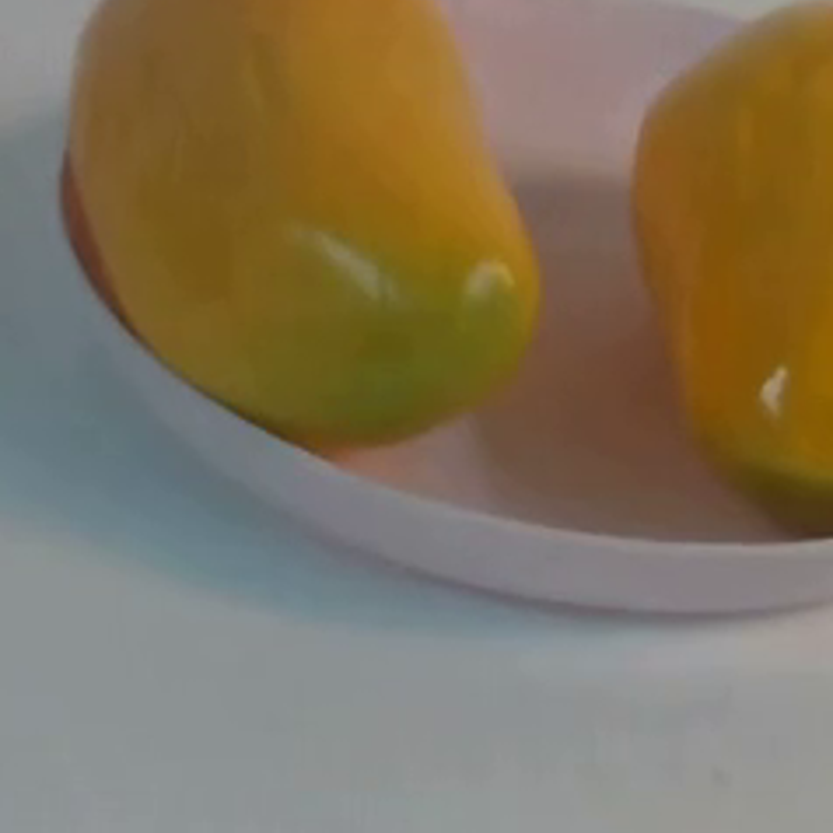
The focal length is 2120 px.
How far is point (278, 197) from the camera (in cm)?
31.1
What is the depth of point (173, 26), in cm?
34.3
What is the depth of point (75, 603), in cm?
32.1
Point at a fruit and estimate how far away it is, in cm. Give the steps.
Location: (302, 218)
Opposite edges: (101, 256), (479, 118)
Size in pixels = √((479 - 101)² + (256 - 118)²) = 402 px
Physical size ≈ 6.3 cm
Depth = focal length · physical size / size in pixels = 2120 · 6.3 / 402 = 33.2 cm
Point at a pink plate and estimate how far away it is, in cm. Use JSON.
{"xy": [568, 491], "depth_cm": 34.7}
